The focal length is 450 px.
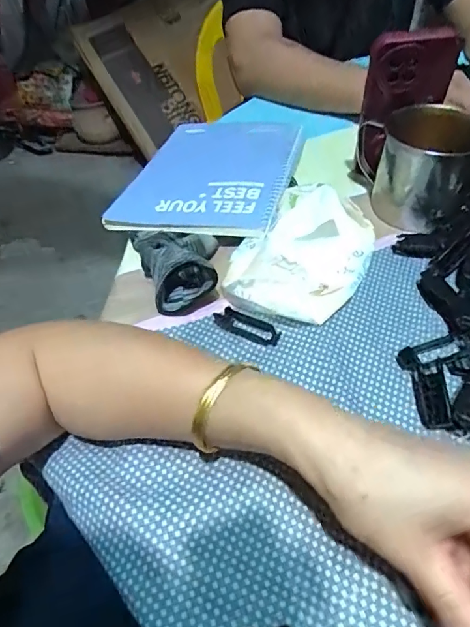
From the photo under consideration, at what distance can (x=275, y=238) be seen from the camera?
0.40 m

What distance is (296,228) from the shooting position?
405 mm

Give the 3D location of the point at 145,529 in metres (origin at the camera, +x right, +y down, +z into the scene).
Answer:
(-0.053, 0.126, 0.267)

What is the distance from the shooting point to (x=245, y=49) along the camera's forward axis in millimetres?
791

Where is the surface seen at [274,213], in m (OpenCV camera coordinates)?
(0.039, -0.099, 0.443)

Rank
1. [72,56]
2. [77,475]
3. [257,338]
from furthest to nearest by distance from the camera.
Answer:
[72,56], [257,338], [77,475]

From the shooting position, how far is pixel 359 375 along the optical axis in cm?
34.0

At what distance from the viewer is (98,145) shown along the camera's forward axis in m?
2.69

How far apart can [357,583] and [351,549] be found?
0.02 metres

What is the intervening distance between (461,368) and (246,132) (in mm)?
432

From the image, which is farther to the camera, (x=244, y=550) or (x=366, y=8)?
(x=366, y=8)

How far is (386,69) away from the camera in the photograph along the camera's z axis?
1.359 feet

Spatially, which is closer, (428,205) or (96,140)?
(428,205)

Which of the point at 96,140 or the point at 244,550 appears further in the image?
the point at 96,140

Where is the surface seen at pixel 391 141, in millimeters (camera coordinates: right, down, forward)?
(147, -162, 425)

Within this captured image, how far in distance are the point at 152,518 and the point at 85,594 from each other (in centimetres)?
53.2

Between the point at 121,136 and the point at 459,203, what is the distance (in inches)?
97.22

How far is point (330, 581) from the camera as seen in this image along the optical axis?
0.25 meters

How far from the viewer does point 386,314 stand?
0.38 m

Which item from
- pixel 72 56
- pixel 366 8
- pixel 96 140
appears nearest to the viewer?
pixel 366 8

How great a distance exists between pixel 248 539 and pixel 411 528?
0.337ft

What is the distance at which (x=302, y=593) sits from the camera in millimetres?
246

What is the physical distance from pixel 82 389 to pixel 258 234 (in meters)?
0.22
